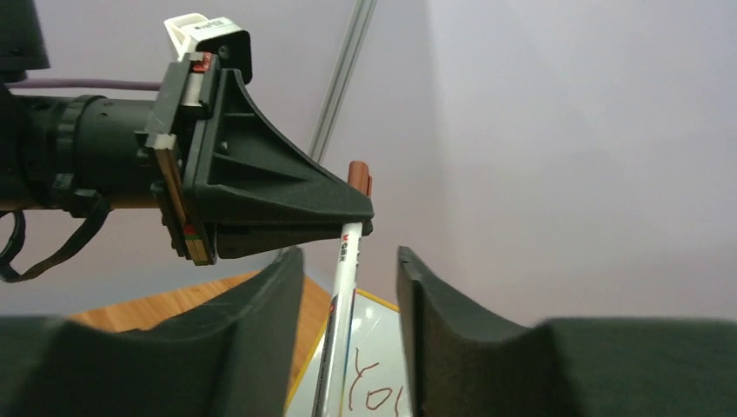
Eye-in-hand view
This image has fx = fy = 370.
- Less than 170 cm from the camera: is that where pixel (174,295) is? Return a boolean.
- true
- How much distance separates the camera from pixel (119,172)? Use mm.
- Somewhere near 169 mm.
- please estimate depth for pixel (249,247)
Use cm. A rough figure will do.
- It's about 19 cm away.
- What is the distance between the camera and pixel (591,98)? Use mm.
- About 605 mm.
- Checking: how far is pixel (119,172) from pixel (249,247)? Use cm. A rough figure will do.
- It comes to 7 cm.
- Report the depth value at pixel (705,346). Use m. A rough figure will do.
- The depth is 0.03 m.
